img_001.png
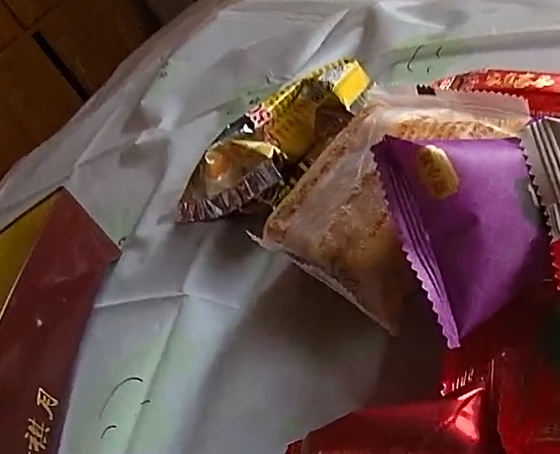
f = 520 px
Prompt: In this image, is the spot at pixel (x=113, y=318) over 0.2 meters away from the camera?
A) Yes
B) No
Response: A

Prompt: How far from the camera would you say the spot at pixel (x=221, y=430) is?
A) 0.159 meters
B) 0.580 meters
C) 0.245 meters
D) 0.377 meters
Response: A

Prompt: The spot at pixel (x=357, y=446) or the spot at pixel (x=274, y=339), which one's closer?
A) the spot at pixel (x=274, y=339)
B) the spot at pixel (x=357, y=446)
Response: B

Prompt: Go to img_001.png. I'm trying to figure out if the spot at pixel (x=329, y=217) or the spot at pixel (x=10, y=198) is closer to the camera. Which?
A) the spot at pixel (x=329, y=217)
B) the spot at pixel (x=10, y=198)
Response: A

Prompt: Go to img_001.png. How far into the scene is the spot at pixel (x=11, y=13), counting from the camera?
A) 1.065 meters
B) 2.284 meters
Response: A

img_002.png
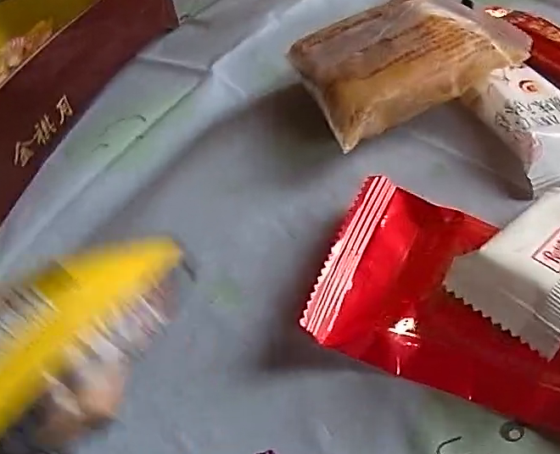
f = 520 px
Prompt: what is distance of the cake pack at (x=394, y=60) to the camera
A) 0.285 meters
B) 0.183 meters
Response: B

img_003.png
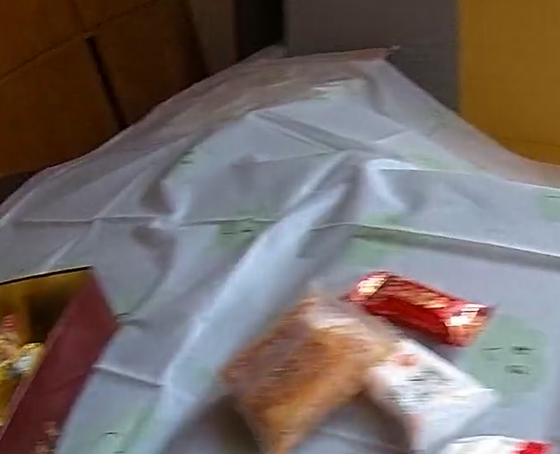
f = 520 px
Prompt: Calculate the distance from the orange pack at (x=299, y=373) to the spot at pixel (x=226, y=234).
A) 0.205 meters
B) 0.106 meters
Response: A

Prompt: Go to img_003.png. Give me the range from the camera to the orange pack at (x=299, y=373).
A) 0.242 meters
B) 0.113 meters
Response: A

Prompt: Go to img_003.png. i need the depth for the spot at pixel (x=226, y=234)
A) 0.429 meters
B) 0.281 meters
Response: A

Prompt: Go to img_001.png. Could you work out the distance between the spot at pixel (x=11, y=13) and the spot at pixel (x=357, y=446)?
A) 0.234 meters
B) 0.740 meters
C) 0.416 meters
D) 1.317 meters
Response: D

